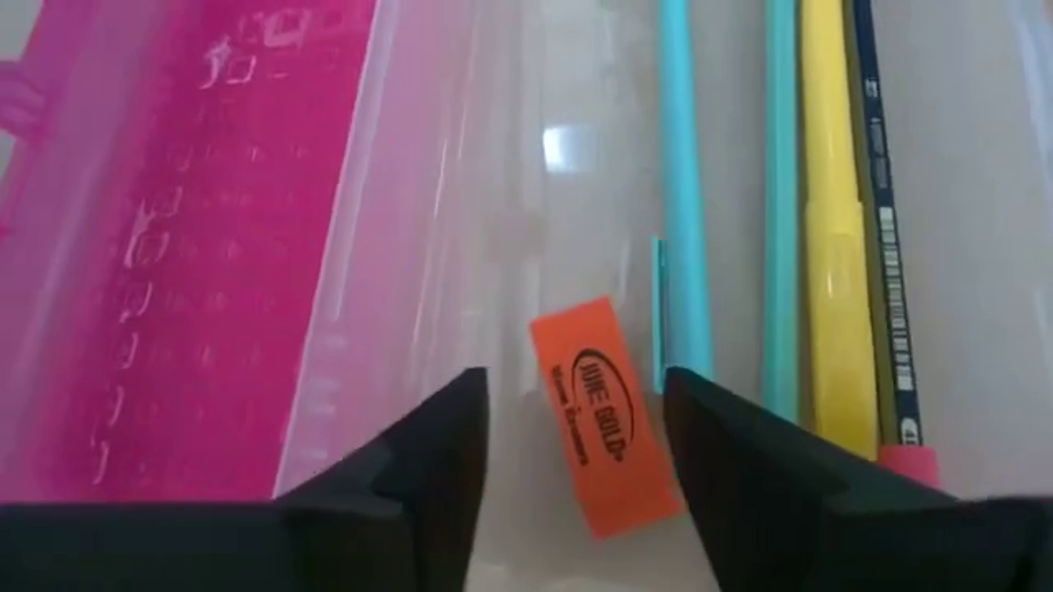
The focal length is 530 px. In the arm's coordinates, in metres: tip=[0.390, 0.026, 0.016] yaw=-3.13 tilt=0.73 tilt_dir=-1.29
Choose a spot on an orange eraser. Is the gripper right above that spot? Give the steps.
Orange eraser: at (616, 454)
Spot straight below the gripper: (584, 399)
Error right in the image ≈ 0.006 m
Error up in the image ≈ -0.011 m
Image right, in the arm's axes = (cos(yaw), sin(yaw)) = (cos(-3.13), sin(-3.13)) = (-1.000, -0.012)
Image up, in the arm's axes = (-sin(yaw), cos(yaw)) = (0.012, -1.000)
Move = error right * image right + error up * image up = 0.006 * (-1.000, -0.012) + (-0.011) * (0.012, -1.000) = (-0.006, 0.011) m
New position = tip + move = (0.390, 0.026) + (-0.006, 0.011) = (0.384, 0.037) m
Length of the move = sqrt((-0.006)^2 + 0.011^2) = 0.013 m
Lined up (within 0.02 m)? 0.013 < 0.02, so yes
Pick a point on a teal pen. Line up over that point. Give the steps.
Teal pen: at (780, 212)
Spot straight below the gripper: (584, 399)
Error right in the image ≈ 0.045 m
Error up in the image ≈ 0.040 m
Image right, in the arm's axes = (cos(yaw), sin(yaw)) = (cos(-3.13), sin(-3.13)) = (-1.000, -0.012)
Image up, in the arm's axes = (-sin(yaw), cos(yaw)) = (0.012, -1.000)
Move = error right * image right + error up * image up = 0.045 * (-1.000, -0.012) + 0.040 * (0.012, -1.000) = (-0.045, -0.041) m
New position = tip + move = (0.390, 0.026) + (-0.045, -0.041) = (0.345, -0.015) m
Length of the move = sqrt((-0.045)^2 + (-0.041)^2) = 0.061 m
Lined up before moving (within 0.02 m)? 0.061 >= 0.02, so no
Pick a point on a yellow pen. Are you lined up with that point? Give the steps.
Yellow pen: at (839, 305)
Spot straight below the gripper: (584, 399)
Error right in the image ≈ 0.053 m
Error up in the image ≈ 0.016 m
Image right, in the arm's axes = (cos(yaw), sin(yaw)) = (cos(-3.13), sin(-3.13)) = (-1.000, -0.012)
Image up, in the arm's axes = (-sin(yaw), cos(yaw)) = (0.012, -1.000)
Move = error right * image right + error up * image up = 0.053 * (-1.000, -0.012) + 0.016 * (0.012, -1.000) = (-0.053, -0.017) m
New position = tip + move = (0.390, 0.026) + (-0.053, -0.017) = (0.337, 0.009) m
Length of the move = sqrt((-0.053)^2 + (-0.017)^2) = 0.056 m
Lined up (within 0.02 m)? 0.056 >= 0.02, so no
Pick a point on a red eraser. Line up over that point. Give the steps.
Red eraser: at (912, 461)
Spot straight below the gripper: (584, 399)
Error right in the image ≈ 0.060 m
Error up in the image ≈ -0.014 m
Image right, in the arm's axes = (cos(yaw), sin(yaw)) = (cos(-3.13), sin(-3.13)) = (-1.000, -0.012)
Image up, in the arm's axes = (-sin(yaw), cos(yaw)) = (0.012, -1.000)
Move = error right * image right + error up * image up = 0.060 * (-1.000, -0.012) + (-0.014) * (0.012, -1.000) = (-0.060, 0.013) m
New position = tip + move = (0.390, 0.026) + (-0.060, 0.013) = (0.330, 0.039) m
Length of the move = sqrt((-0.060)^2 + 0.013^2) = 0.061 m
Lined up before moving (within 0.02 m)? 0.061 >= 0.02, so no
